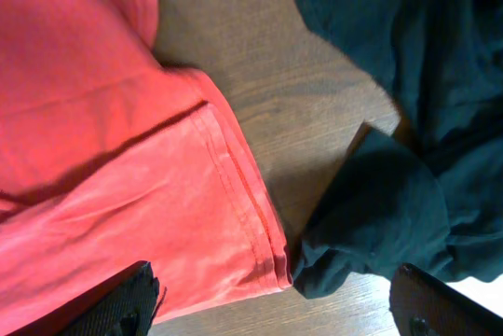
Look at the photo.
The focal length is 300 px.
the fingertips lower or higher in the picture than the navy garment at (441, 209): Lower.
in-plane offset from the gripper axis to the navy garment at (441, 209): 0.11m to the right, 0.04m down.
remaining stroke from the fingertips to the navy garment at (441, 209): 0.10m.
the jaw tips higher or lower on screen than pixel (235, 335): Higher.
